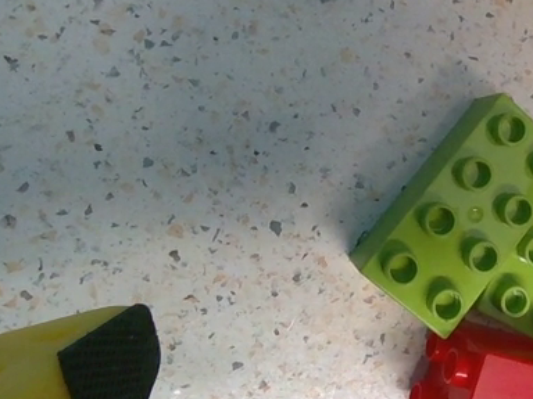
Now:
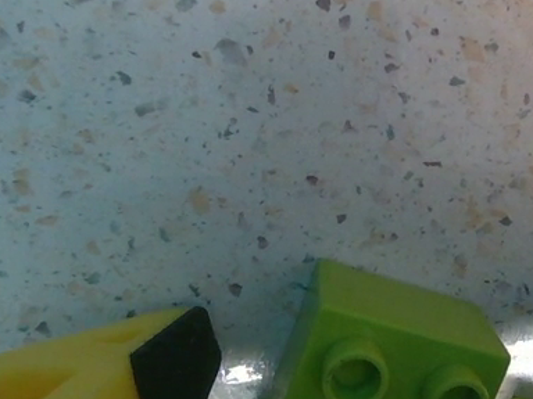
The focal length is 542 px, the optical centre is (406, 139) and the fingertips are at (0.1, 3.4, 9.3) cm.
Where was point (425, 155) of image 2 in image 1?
[469, 52]
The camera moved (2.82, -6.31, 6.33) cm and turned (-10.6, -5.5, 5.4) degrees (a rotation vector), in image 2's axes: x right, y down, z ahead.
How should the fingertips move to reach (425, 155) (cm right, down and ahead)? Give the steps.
Same point in image 1: (469, 52)
Lens distortion: small
Without the rotation = (469, 52) rotated by (10.6, 5.5, -5.4) degrees = (513, -66)
Disparity in y = -66 − 155 = -221 px
Pixels from centre = -66 − 139 = -205 px
Depth = (focal length × move down − pixels from centre × move ahead) ÷ disparity = (542 × (-6.31) − (-205) × 6.33) ÷ (-221) = (-3420.02 − (-1297.65)) ÷ (-221) = -2122.37 ÷ (-221) = 9.6 cm
Right of the camera = (x − centre x) × depth ÷ focal length = (425 − 406) × 9.6 ÷ 542 = 0.3 cm
Down from the camera = (y − centre y) × depth ÷ focal length = (155 − 139) × 9.6 ÷ 542 = 0.3 cm
From the fingertips = (right, down, depth) − fingertips = (0.3, 0.3, 9.6) − (0.1, 3.4, 9.3) = (0.2, -3.1, 0.3) cm
Between the fingers? no
